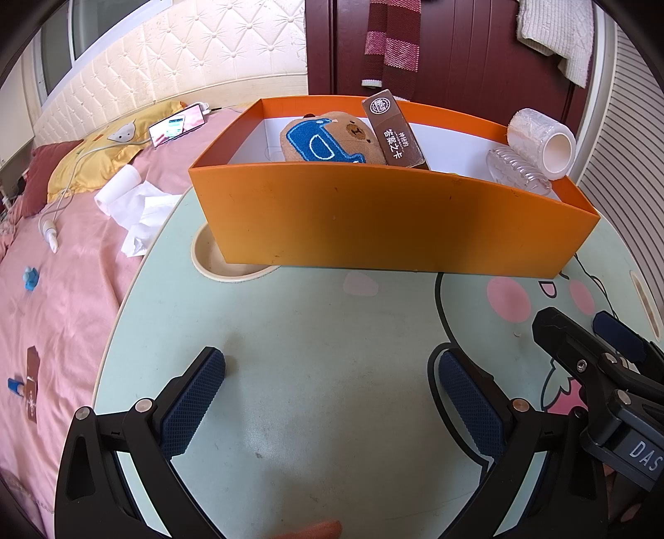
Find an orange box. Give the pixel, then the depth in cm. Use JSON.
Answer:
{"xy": [374, 216], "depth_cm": 10.9}

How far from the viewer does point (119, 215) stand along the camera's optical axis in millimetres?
313

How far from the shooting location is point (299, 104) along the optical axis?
169mm

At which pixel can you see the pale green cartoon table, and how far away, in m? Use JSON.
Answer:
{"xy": [316, 332], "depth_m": 0.122}

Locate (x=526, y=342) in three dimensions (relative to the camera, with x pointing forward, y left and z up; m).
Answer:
(0.112, -0.114, -0.037)

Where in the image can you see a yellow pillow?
(112, 154)

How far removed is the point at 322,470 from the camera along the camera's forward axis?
0.081 m

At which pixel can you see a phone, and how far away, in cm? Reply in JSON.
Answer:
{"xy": [179, 125], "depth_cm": 49.9}

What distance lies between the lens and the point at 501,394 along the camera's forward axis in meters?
0.066

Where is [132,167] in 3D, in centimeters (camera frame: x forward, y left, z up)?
(36.2, 39.6, 22.2)

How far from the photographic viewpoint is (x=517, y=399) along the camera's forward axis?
0.201 ft

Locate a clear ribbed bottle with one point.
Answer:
(519,166)

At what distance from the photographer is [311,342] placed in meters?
0.118

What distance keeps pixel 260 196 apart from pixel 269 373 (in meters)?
0.078

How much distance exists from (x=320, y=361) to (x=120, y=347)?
0.394 feet

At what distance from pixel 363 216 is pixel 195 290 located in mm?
105

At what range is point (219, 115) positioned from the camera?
512mm

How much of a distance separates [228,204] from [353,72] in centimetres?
62.2

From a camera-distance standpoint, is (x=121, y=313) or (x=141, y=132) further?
(x=141, y=132)

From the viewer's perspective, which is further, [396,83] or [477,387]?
[396,83]

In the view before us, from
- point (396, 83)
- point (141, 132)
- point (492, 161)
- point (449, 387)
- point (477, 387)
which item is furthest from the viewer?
point (141, 132)

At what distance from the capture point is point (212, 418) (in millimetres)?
93

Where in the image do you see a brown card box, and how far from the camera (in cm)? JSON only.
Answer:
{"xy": [394, 129], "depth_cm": 11.8}
